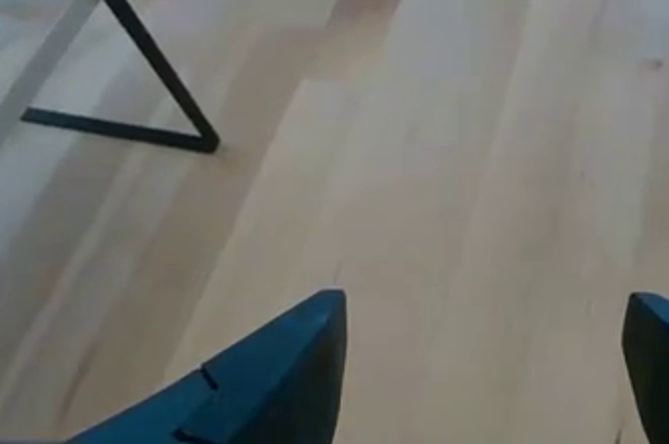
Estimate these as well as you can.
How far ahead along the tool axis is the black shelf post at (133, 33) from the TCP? 24.7 cm
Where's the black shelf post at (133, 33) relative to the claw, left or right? Left
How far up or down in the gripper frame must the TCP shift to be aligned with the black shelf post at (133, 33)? Up by 3.2 cm
